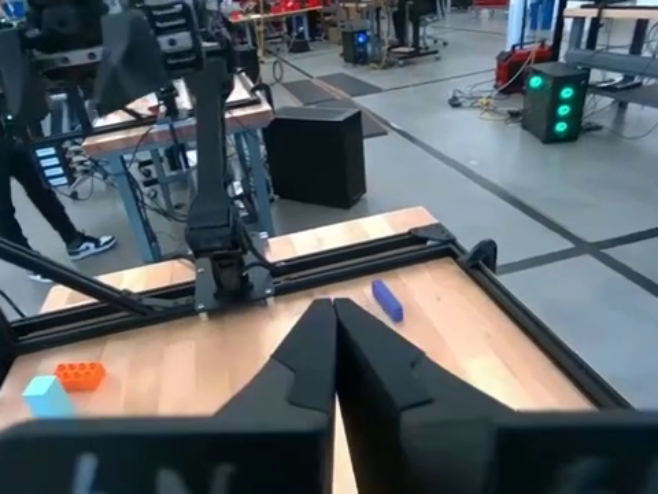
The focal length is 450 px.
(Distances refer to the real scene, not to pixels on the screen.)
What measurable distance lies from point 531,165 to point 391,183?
944 millimetres

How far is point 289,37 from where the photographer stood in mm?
6145

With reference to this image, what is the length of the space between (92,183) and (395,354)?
149.67 inches

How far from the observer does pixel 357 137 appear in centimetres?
262.0

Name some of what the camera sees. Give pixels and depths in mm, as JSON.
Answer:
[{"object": "purple bar", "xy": [388, 298], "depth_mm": 654}]

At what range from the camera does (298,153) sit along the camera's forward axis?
2650 mm

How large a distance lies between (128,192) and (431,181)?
1928mm

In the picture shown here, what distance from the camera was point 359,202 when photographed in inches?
110.40

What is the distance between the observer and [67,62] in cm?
32.9

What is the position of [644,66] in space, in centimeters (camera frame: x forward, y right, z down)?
(305.4, 207.3, -118.8)

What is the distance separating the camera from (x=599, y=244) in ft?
7.232

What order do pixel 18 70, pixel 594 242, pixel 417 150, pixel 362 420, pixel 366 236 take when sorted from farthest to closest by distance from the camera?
1. pixel 417 150
2. pixel 594 242
3. pixel 366 236
4. pixel 18 70
5. pixel 362 420

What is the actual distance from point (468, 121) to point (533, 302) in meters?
2.507

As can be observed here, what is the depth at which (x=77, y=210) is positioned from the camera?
2.940 m

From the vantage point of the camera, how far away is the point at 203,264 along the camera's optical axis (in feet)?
2.404

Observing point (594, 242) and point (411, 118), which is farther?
point (411, 118)

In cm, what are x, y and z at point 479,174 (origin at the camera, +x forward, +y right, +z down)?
(300.9, 98.4, -47.7)

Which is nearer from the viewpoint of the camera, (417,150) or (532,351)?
(532,351)
